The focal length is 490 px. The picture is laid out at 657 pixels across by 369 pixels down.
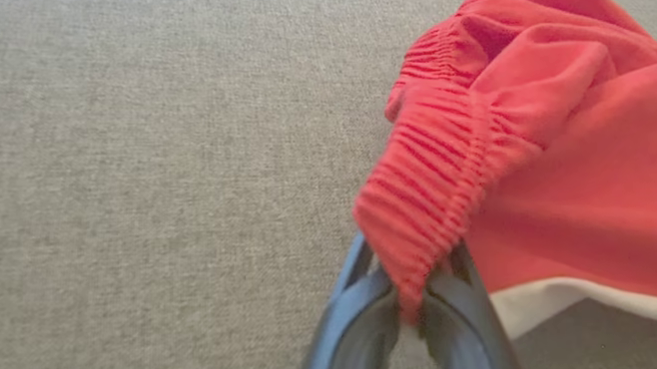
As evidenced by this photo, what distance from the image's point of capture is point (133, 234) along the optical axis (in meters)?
0.14

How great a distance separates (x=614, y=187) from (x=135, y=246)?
132 millimetres

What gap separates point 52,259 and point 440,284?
0.10 m

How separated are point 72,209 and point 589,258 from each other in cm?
14.0

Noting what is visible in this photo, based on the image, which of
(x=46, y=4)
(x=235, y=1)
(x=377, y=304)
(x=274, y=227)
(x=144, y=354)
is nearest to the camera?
(x=377, y=304)

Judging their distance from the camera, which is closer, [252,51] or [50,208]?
[50,208]

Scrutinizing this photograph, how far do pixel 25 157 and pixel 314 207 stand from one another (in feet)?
0.27

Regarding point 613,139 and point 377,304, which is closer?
point 377,304

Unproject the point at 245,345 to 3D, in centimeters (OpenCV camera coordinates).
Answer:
(-2.0, 4.0, 12.8)

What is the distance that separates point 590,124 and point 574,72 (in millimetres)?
16

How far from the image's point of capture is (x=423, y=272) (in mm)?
83

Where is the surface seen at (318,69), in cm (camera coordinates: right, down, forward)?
(-0.3, -4.5, 19.1)

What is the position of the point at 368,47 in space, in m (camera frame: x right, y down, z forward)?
(0.018, -0.058, 0.205)

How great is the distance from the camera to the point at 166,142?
15.9 centimetres

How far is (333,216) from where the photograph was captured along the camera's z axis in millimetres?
153

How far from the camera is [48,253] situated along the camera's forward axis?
0.13 metres

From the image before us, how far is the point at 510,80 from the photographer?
0.13 metres

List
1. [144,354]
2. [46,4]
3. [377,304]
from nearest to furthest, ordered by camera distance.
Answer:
[377,304] < [144,354] < [46,4]

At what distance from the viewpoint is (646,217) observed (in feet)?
0.40

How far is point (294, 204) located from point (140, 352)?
56mm

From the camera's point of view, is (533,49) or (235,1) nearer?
(533,49)

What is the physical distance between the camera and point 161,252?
0.14 m

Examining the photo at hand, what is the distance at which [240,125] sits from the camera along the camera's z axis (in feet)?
0.55
